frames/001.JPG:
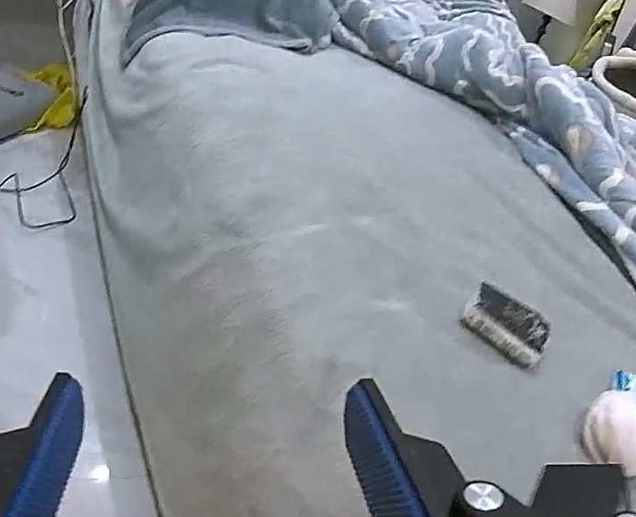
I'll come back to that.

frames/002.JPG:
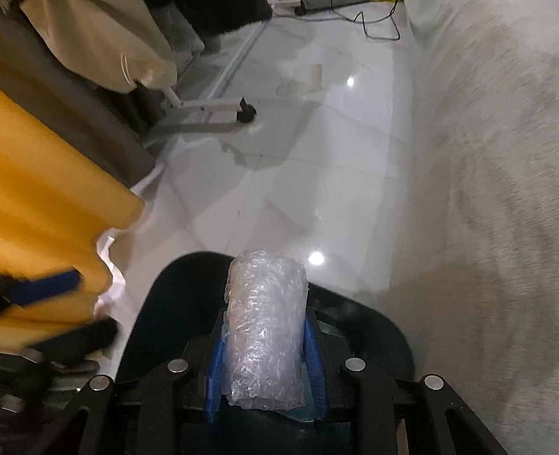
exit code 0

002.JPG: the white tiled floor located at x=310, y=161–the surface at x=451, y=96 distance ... 14.1 inches
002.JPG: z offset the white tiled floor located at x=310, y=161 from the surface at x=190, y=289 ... 12.2 inches
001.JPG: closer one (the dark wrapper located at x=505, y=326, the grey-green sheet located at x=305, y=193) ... the dark wrapper
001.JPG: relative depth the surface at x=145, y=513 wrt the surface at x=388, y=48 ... -18.7 inches
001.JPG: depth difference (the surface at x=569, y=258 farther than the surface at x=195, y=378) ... 5.4 inches
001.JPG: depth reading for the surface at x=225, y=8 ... 36.8 inches
